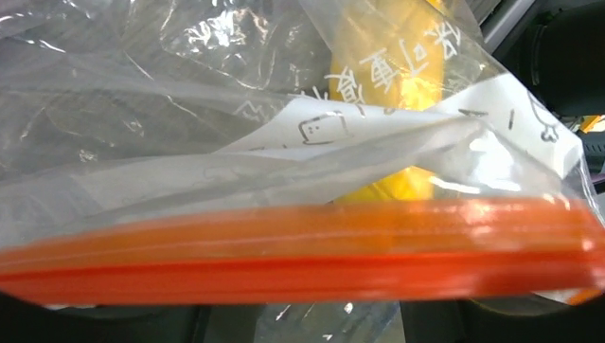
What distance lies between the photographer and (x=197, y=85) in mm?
160

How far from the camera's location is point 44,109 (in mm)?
144

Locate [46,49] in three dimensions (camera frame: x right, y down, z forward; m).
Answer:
(-0.085, -0.041, 0.144)

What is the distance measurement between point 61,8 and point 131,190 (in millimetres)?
66

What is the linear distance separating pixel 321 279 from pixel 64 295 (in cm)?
4.7

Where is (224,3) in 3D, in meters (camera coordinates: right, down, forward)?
(-0.030, -0.066, 0.164)

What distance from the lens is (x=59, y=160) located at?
0.479 ft

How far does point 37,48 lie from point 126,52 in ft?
0.087

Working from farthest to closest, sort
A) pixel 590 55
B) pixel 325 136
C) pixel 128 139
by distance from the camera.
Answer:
1. pixel 590 55
2. pixel 128 139
3. pixel 325 136

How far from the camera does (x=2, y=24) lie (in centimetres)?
13.8

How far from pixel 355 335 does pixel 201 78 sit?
5.55 inches

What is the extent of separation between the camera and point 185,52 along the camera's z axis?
15.9 cm

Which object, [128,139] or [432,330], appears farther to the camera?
[128,139]

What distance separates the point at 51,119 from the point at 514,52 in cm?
23.1

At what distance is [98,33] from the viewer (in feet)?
0.491

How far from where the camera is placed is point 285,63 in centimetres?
16.9

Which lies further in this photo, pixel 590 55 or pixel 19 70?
pixel 590 55

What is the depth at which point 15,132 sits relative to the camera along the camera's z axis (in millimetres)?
141

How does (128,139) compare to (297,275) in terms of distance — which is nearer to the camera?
(297,275)

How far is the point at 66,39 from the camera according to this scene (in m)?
0.146

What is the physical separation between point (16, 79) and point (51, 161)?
2.8 cm

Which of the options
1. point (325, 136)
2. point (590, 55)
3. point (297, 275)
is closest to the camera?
point (297, 275)

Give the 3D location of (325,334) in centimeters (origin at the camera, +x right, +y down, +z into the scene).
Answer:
(1.1, 7.9, 19.5)
